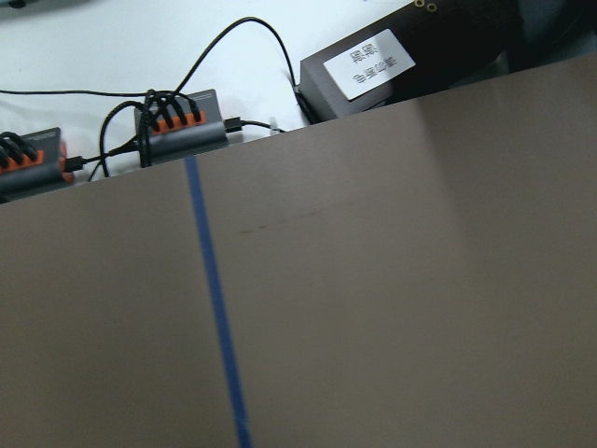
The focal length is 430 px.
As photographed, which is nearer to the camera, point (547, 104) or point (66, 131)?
point (547, 104)

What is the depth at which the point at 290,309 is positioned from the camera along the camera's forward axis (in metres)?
0.35

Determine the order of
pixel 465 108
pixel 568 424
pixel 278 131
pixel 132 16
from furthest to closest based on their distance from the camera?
pixel 132 16, pixel 278 131, pixel 465 108, pixel 568 424

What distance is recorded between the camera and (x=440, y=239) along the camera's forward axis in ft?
1.19

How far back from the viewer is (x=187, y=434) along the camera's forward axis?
1.074ft

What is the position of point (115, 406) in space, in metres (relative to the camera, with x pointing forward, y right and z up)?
(0.331, -0.142, -0.141)

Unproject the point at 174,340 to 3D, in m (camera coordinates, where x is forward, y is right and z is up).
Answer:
(0.343, -0.099, -0.094)

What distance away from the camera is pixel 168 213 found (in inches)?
14.40

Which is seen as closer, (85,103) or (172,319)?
(172,319)

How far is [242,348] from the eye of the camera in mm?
342

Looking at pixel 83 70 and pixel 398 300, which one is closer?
pixel 398 300

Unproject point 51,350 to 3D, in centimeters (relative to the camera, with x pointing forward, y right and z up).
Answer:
(34.0, -19.6, -10.1)

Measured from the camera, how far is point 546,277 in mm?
357

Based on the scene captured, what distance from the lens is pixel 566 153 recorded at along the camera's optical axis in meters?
0.38

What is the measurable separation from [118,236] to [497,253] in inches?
12.49

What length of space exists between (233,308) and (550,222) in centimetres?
27.7

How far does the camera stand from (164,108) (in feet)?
1.44

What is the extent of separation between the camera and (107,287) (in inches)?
13.84

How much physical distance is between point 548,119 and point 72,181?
476mm

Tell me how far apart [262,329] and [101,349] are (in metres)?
0.13

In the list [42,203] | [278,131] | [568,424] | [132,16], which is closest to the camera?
[568,424]

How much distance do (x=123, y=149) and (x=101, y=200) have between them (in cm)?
11.1

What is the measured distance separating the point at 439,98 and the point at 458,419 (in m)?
0.27
